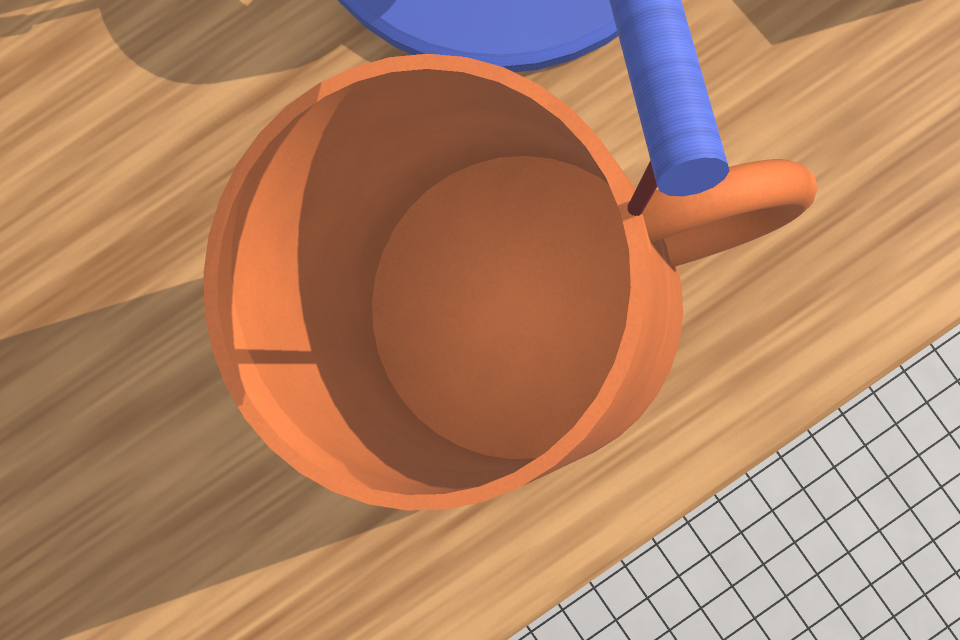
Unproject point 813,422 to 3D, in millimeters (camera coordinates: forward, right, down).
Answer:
(425, 105, 32)

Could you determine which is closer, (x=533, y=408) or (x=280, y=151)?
(x=280, y=151)

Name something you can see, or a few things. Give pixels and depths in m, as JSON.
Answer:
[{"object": "mug", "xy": [453, 281], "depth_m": 0.375}]

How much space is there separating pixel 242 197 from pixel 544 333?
0.388 feet

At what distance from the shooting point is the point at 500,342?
372 millimetres

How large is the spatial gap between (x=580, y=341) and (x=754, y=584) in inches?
40.78

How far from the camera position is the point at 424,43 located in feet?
1.391

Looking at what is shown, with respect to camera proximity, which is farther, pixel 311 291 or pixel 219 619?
pixel 219 619

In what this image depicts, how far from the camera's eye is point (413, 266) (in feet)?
1.239

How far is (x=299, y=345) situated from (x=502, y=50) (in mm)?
148

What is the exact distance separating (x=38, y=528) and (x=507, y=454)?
15.9cm

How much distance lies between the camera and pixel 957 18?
435 mm

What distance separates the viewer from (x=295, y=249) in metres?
0.314

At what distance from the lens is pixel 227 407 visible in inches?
16.83

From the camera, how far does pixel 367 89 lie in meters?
0.276

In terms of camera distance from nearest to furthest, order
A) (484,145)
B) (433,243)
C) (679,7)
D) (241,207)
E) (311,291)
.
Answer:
(679,7)
(241,207)
(311,291)
(484,145)
(433,243)

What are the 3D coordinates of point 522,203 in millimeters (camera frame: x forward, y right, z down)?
(372, 12, -32)

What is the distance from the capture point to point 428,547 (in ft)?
1.385
